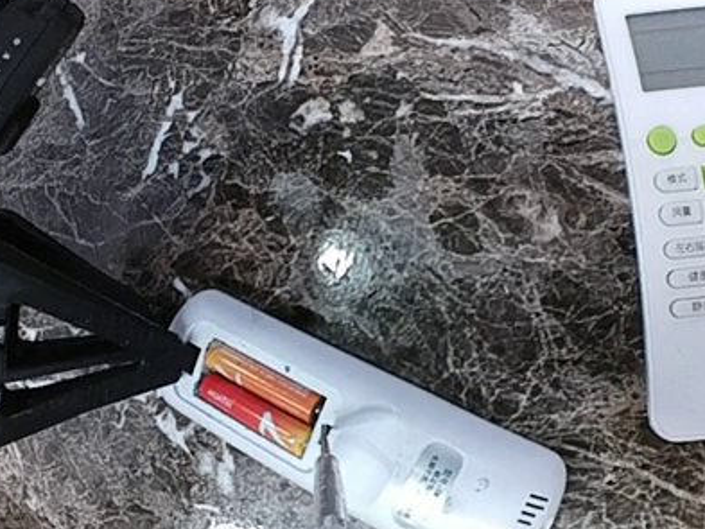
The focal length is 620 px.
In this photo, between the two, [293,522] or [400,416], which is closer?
[400,416]

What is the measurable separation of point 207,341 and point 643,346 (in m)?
0.138

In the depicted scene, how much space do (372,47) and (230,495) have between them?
0.562 feet

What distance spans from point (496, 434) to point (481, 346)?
1.16 inches

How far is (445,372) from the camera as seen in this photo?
188mm

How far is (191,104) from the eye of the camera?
0.243 m

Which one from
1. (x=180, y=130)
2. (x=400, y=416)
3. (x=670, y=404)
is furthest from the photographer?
(x=180, y=130)

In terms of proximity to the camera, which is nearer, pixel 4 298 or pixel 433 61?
pixel 4 298

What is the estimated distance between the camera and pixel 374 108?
0.211 meters

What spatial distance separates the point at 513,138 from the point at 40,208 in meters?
0.219

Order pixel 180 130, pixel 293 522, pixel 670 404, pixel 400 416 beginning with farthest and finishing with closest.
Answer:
pixel 180 130 > pixel 293 522 > pixel 400 416 > pixel 670 404

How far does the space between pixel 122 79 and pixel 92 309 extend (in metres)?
0.136

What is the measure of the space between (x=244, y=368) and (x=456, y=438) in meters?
0.071

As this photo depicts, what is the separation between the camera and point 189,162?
0.239m

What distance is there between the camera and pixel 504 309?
18.4 cm

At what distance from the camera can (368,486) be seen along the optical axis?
16.6 centimetres

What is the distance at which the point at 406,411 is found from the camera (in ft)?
0.566

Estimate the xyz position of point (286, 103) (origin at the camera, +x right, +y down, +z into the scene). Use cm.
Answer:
(-2.5, -6.1, 22.5)

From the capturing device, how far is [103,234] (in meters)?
0.252

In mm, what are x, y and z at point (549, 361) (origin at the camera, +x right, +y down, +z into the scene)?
(59, 29, 176)

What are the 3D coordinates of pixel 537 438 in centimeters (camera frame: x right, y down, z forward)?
(5.6, 5.2, 17.4)

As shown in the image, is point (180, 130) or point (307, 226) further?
point (180, 130)

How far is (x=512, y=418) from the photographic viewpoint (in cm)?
17.8
